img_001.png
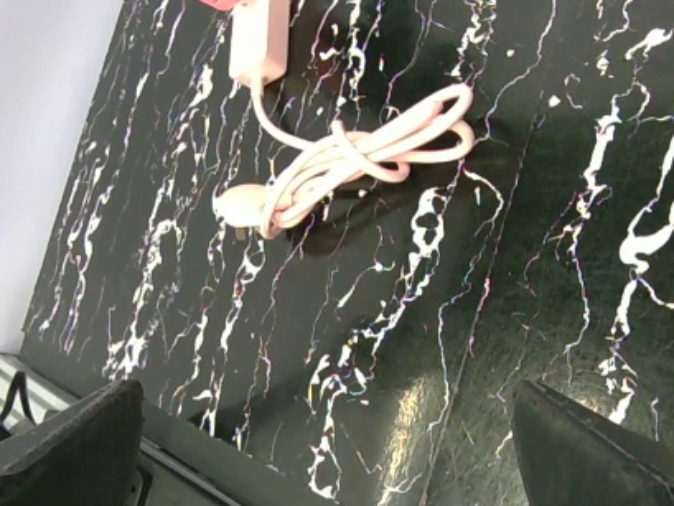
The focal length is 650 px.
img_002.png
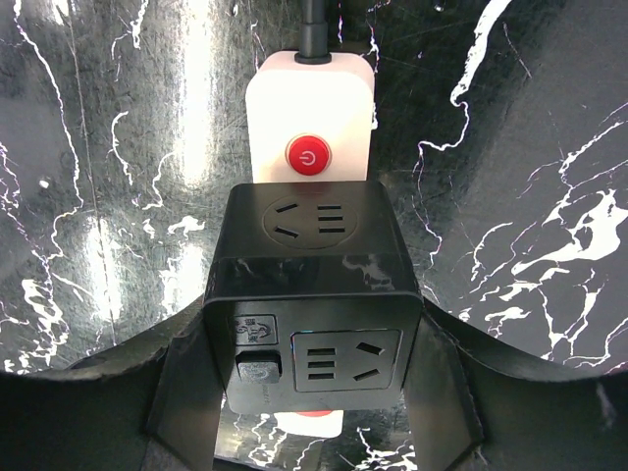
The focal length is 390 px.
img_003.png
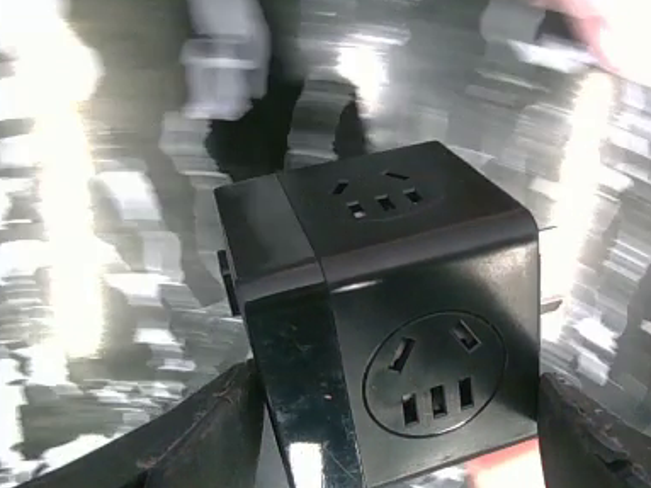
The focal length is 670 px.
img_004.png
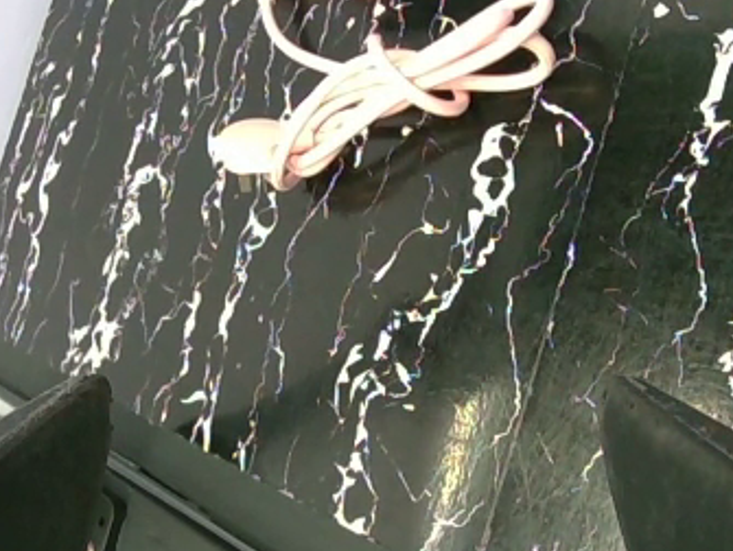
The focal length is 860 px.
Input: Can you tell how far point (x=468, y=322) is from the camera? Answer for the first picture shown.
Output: 360 millimetres
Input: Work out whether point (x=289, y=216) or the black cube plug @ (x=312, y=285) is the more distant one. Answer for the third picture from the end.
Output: point (x=289, y=216)
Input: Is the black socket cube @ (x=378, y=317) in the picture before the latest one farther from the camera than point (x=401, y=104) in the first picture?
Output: nope
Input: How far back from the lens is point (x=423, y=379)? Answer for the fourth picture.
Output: 397 millimetres
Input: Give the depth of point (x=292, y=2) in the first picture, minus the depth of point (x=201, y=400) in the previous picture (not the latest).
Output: 444 millimetres
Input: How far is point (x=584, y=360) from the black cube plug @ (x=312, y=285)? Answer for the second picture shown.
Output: 223 millimetres
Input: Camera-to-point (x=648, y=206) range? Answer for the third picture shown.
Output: 242 millimetres
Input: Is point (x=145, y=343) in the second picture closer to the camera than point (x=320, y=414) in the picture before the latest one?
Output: yep
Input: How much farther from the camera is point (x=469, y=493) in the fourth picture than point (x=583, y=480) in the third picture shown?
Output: 264 millimetres
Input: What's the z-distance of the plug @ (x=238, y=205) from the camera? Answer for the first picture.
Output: 457 millimetres
